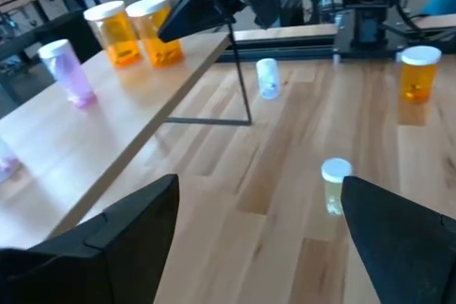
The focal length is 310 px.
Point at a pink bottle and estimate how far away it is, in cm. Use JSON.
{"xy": [56, 53], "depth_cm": 27.7}
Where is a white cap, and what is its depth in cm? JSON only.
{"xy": [419, 55], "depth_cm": 40.4}
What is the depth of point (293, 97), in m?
0.512
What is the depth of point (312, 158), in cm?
39.0
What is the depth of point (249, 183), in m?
0.379
